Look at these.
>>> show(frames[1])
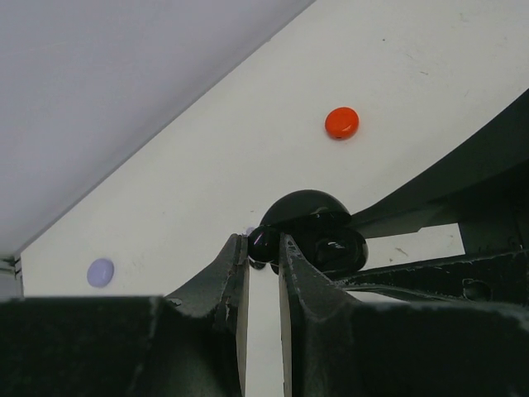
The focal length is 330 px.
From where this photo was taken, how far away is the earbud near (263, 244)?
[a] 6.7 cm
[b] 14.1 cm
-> [b]
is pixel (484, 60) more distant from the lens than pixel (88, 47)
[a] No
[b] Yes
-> [a]
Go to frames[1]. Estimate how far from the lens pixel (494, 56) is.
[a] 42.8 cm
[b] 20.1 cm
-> [a]
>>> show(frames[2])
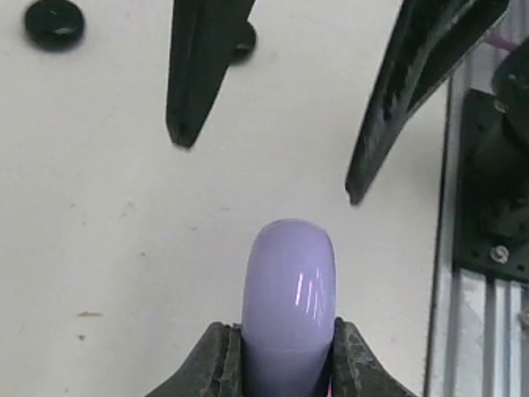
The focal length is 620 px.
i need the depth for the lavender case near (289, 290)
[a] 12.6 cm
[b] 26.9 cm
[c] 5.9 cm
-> [a]
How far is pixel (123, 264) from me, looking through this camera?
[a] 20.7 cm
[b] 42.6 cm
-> [b]
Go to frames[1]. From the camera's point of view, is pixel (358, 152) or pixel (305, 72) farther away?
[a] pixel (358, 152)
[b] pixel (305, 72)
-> [b]
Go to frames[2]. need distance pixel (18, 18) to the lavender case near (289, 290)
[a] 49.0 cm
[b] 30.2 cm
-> [a]
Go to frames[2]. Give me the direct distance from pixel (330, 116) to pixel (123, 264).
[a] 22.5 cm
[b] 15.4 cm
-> [a]
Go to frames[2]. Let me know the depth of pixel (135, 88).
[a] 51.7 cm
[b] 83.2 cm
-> [a]
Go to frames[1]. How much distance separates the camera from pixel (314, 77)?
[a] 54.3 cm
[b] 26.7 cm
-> [a]
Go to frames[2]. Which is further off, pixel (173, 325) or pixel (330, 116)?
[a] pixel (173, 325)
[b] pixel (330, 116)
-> [b]
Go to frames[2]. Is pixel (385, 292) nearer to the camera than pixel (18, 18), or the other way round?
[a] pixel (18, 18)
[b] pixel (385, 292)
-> [b]
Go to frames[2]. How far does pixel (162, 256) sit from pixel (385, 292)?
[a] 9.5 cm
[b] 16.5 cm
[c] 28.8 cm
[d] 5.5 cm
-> [b]
